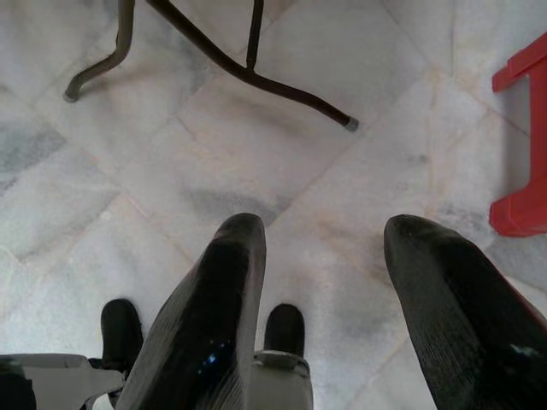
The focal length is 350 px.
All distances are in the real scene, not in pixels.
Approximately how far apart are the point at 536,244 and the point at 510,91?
31.4cm

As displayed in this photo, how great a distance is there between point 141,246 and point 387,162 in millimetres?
522

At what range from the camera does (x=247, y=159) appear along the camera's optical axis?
0.712 m

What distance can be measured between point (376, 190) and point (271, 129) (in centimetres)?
24.8

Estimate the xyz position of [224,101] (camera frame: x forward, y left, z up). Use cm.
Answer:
(74.6, 10.5, 21.7)

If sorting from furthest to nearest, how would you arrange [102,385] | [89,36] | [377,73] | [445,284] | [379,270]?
[89,36]
[377,73]
[379,270]
[102,385]
[445,284]

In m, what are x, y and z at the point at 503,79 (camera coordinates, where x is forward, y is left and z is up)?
(0.675, -0.458, 0.240)

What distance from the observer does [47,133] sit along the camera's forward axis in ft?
2.537

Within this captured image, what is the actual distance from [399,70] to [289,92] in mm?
283

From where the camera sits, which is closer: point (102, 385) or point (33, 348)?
point (102, 385)

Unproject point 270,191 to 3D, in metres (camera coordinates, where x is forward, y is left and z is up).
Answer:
(0.694, 0.004, 0.019)

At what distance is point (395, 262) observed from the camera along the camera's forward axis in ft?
0.316

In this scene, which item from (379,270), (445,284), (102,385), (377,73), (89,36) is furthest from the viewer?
(89,36)

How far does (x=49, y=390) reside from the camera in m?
0.395

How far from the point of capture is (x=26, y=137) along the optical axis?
0.777 metres

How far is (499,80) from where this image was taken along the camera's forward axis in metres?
0.686

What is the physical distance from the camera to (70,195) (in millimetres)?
731

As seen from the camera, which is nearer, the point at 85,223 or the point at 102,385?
the point at 102,385

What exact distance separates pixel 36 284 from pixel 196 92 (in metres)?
0.516

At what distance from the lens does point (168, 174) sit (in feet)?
2.362

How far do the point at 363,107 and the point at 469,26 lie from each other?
30.3 centimetres

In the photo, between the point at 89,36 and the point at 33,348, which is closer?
the point at 33,348

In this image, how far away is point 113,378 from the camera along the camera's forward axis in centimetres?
53.6
